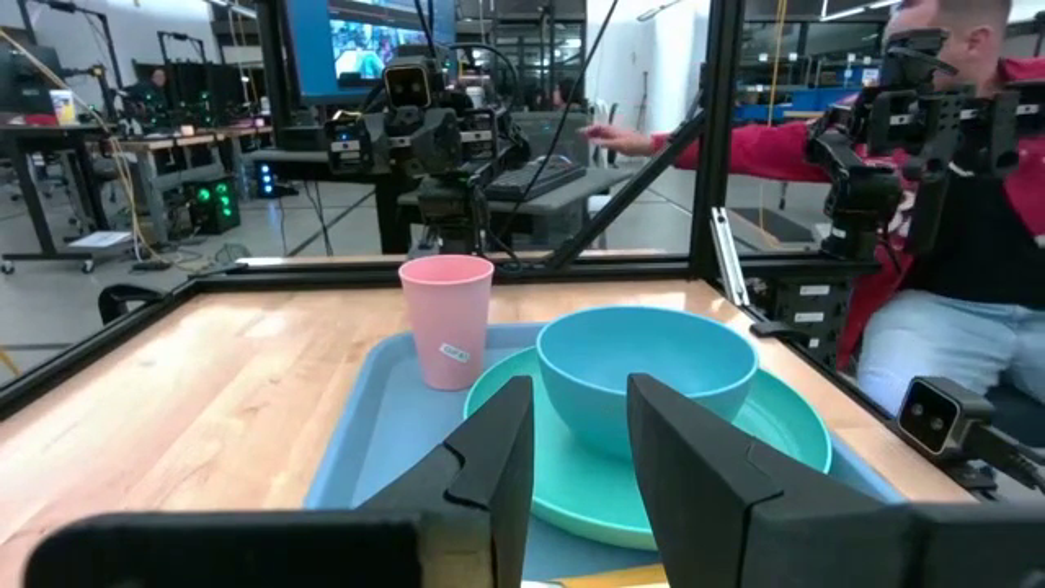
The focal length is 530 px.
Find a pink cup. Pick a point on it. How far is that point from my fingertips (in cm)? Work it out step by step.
Where the fingertips would meet: pixel (575, 392), depth ≈ 11.0 cm
Pink cup: pixel (451, 351), depth ≈ 46.0 cm
Forward = object depth - fingertip depth = 46.0 - 11.0 = 35.0 cm
Right of the fingertips ≈ -7.5 cm
Down from the fingertips ≈ 2.6 cm
Total distance = √(forward² + right² + down²) = √(35.0² + (-7.5)² + 2.6²) = 35.9 cm
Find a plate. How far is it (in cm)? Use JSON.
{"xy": [585, 484], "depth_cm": 35.2}
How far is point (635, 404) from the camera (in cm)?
9.9
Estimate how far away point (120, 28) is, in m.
4.091
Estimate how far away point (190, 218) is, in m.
4.530
